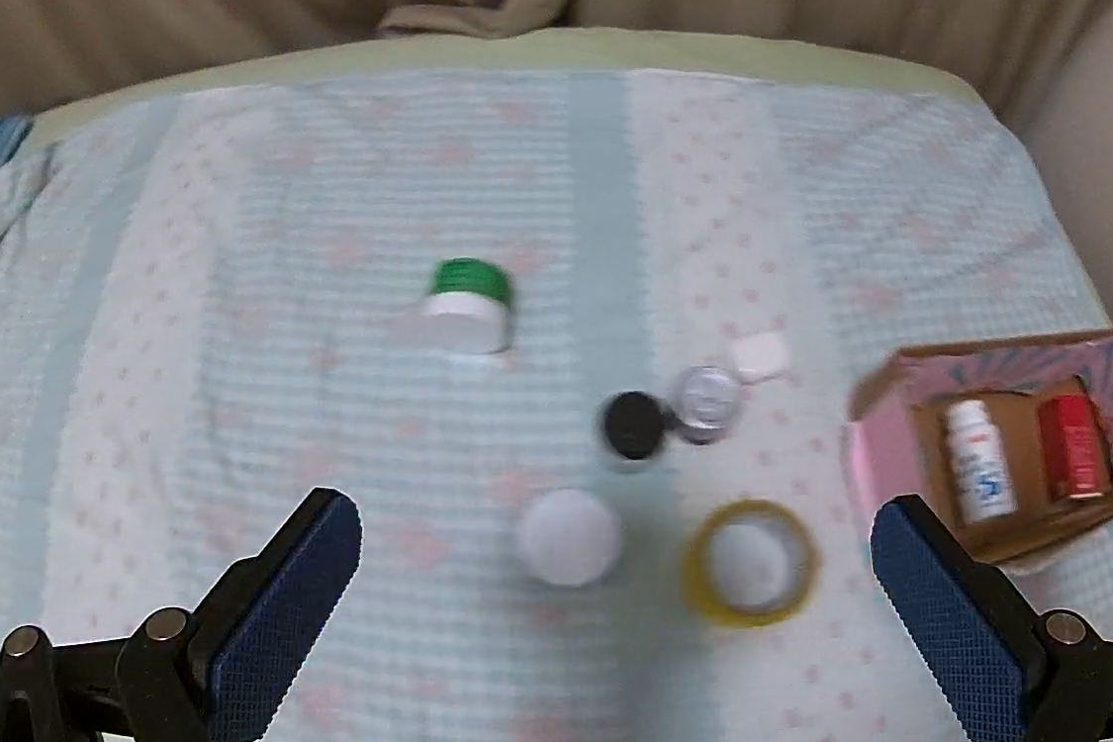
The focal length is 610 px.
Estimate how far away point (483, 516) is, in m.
0.436
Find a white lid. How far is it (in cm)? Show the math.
Location: (570, 537)
Endpoints: (516, 538), (622, 538)
Size in pixels = 622 - 516 = 106 px
True size ≈ 7.4 cm
Depth = focal length × true size / size in pixels = 610 × 7.4 / 106 = 42.6 cm
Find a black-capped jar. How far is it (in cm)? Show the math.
Location: (634, 423)
Endpoints: (602, 409), (664, 440)
Size in pixels = √((664 - 602)² + (440 - 409)²) = 69 px
True size ≈ 5.2 cm
Depth = focal length × true size / size in pixels = 610 × 5.2 / 69 = 46.0 cm
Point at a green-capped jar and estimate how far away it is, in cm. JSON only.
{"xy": [468, 305], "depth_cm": 47.1}
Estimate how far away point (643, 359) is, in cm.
52.2
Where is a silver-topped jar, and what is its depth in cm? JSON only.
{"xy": [705, 404], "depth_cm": 47.2}
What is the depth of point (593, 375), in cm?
50.9
